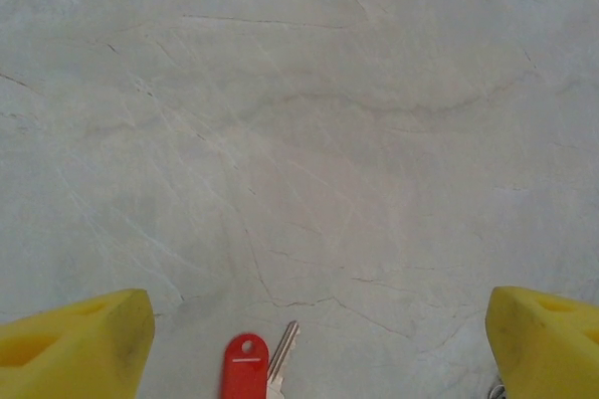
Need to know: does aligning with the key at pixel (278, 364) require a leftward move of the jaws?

yes

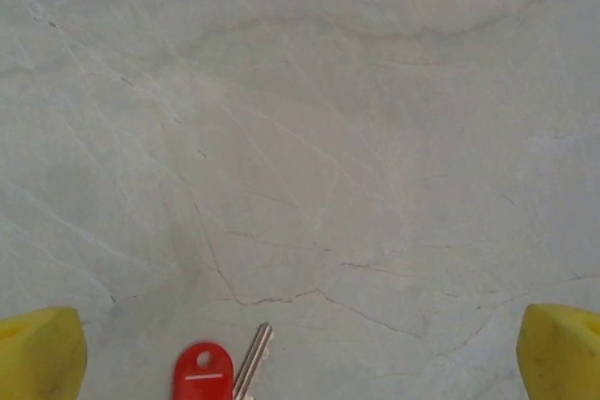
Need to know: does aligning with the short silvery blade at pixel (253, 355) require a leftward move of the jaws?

yes

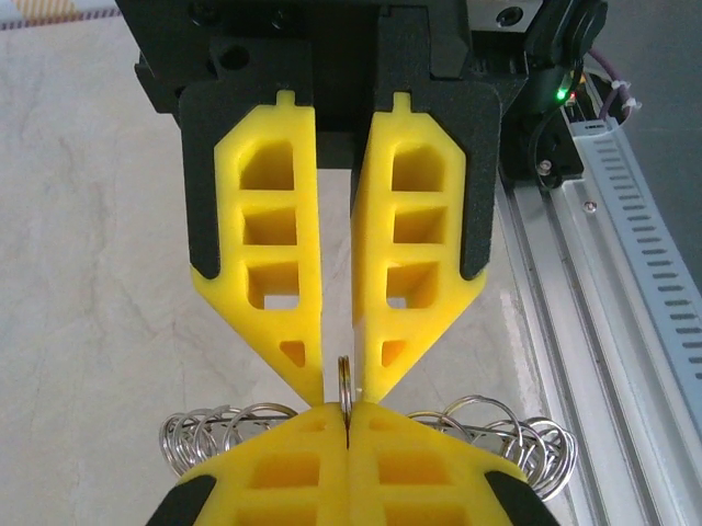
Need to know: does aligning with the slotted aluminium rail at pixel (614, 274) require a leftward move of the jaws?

no

